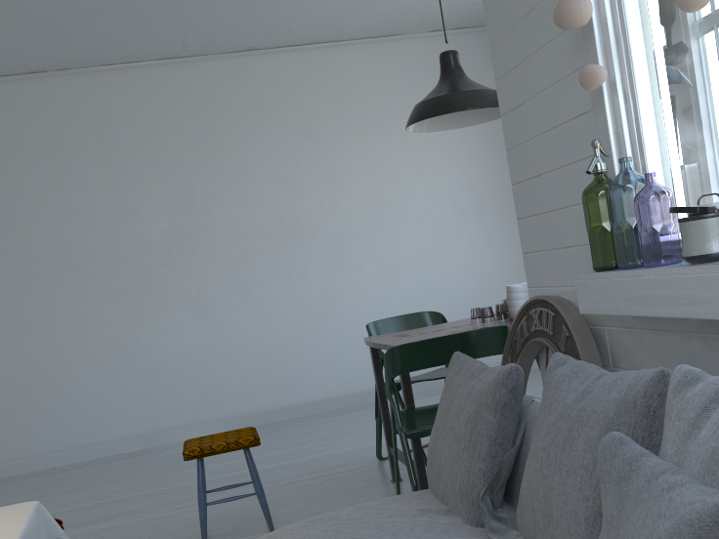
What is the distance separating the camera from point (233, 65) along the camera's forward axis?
8.76 m

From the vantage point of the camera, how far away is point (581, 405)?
7.04ft

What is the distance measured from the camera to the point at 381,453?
19.9 feet

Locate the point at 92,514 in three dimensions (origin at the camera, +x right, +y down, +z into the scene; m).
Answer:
(-1.85, 1.70, 6.04)

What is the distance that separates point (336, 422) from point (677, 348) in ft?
18.8

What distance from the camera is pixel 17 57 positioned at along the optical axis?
7858 millimetres

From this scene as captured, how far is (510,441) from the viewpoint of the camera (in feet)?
8.50

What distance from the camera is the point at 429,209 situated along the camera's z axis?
29.7 feet

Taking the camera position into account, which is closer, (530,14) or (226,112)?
(530,14)

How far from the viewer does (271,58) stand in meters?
8.82

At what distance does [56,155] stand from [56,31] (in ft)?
4.75

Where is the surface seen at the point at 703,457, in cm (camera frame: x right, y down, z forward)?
(63, 34, 154)

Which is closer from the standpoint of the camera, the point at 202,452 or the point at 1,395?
the point at 202,452

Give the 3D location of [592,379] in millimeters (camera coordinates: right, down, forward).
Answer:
(607, 286, 2212)

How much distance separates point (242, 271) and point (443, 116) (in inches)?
149

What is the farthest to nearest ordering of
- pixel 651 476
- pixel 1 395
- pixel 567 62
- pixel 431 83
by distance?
pixel 431 83
pixel 1 395
pixel 567 62
pixel 651 476

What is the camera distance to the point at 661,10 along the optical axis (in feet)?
8.25

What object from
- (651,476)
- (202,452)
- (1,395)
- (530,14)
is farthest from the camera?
(1,395)

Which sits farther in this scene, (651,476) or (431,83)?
(431,83)

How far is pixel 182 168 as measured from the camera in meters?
8.64

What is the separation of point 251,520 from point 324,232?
4.20 meters

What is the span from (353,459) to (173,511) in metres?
1.33

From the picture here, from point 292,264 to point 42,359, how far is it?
2.53 metres
